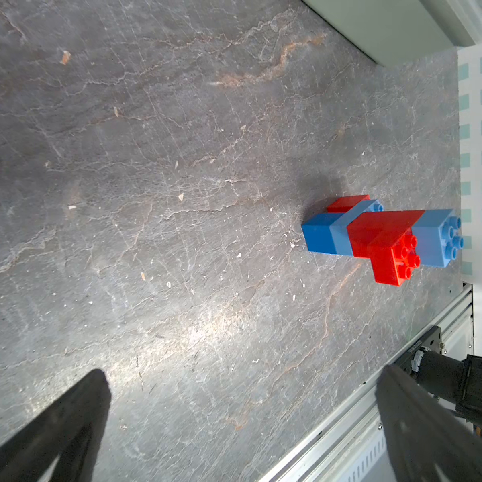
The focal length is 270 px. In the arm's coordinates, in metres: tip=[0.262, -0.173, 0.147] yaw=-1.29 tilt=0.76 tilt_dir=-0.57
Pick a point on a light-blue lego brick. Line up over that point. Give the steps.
Light-blue lego brick: pixel (437, 226)
Going straight down, the gripper lands at: (139, 306)
Offset right in the picture ≈ 0.189 m
Offset up in the picture ≈ 0.056 m
Picture right, in the arm's axes = (cos(yaw), sin(yaw)) = (cos(-1.29), sin(-1.29)) = (0.277, -0.961)
Picture up, in the arm's axes = (-sin(yaw), cos(yaw)) = (0.961, 0.277)
Move = offset right * picture right + offset up * picture up = 0.189 * (0.277, -0.961) + 0.056 * (0.961, 0.277) = (0.106, -0.166) m
New position = tip + move = (0.262, -0.173) + (0.106, -0.166) = (0.368, -0.339) m
Distance to move = sqrt(0.106^2 + (-0.166)^2) = 0.197 m
Lined up before the move (within 0.02 m)? 0.197 >= 0.02, so no
